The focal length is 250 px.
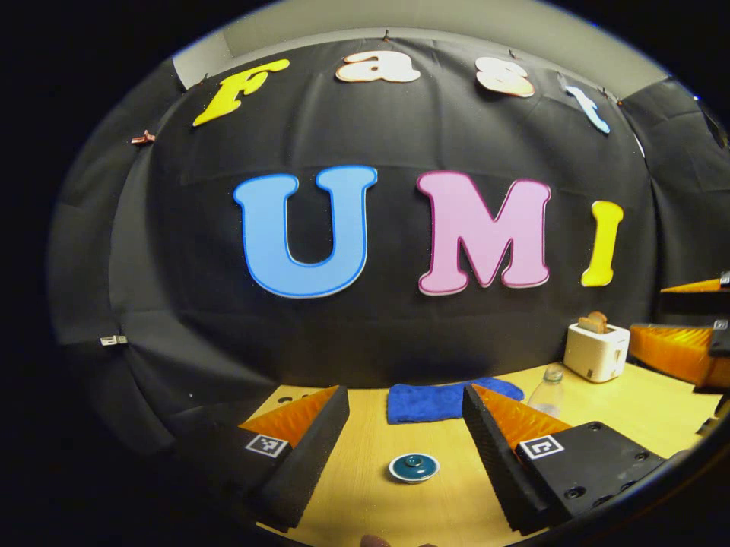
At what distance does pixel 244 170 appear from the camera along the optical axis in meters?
0.503

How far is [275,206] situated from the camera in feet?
1.654

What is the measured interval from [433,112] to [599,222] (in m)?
0.603

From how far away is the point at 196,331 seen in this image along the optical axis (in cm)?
56.8

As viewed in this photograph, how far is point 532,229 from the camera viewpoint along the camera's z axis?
0.484 m

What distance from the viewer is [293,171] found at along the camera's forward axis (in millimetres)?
501

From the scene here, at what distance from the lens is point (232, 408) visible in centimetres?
59.3

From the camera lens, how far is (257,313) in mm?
563

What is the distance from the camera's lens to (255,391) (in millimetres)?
640

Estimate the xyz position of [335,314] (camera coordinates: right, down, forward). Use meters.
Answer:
(-0.070, 0.108, 0.555)

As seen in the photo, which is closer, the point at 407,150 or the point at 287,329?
the point at 407,150

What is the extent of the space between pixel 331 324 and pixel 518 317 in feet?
1.573

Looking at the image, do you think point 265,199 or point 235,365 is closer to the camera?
point 265,199

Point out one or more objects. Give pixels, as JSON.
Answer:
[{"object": "teacup", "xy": [414, 469]}, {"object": "table", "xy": [645, 411]}]

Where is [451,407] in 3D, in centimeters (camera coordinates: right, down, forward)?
(19.2, 36.2, 46.7)

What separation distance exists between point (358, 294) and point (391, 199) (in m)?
0.248

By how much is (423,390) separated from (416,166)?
2.089ft
